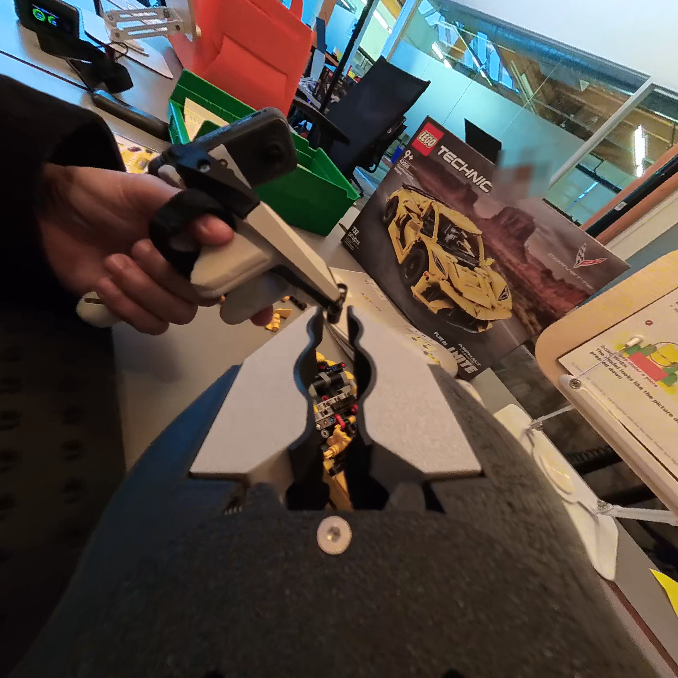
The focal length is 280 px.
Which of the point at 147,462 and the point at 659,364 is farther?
the point at 659,364

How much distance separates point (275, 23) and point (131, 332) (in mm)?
936

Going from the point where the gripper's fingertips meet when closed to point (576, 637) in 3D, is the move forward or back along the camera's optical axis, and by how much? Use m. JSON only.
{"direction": "back", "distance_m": 0.113}

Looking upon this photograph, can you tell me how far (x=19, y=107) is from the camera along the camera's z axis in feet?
0.487

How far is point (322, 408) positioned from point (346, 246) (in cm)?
43.5

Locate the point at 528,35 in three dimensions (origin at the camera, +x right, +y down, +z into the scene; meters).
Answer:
(2.188, -3.499, 3.279)

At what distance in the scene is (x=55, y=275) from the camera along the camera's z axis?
0.176 meters

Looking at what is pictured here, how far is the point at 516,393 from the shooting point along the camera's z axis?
2.375 m

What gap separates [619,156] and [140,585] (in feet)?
15.924

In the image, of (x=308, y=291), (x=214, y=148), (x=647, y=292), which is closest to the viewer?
(x=308, y=291)

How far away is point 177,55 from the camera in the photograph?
0.854 metres

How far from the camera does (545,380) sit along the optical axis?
2992 mm

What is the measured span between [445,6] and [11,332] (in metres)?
6.316

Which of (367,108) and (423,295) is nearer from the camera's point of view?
(423,295)

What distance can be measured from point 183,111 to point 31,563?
61.7cm

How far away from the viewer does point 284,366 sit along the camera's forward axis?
94 millimetres

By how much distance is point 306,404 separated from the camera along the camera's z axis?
8.0cm

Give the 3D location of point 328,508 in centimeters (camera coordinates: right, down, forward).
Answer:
(-0.8, 13.0, 21.9)

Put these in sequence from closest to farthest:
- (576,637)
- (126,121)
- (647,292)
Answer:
1. (576,637)
2. (647,292)
3. (126,121)

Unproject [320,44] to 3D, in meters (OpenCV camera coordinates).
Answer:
(-0.179, -2.894, 2.797)

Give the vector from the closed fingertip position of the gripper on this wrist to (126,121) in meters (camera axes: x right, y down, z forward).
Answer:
(-0.343, -0.336, 0.307)

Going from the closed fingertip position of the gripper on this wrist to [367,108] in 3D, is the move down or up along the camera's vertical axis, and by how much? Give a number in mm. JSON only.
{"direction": "up", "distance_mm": 951}

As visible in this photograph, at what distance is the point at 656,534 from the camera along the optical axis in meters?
1.714

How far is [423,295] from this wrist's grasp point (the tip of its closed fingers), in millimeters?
403

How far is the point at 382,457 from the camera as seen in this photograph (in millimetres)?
68

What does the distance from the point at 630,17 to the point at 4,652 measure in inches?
194.36

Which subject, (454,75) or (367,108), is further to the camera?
(454,75)
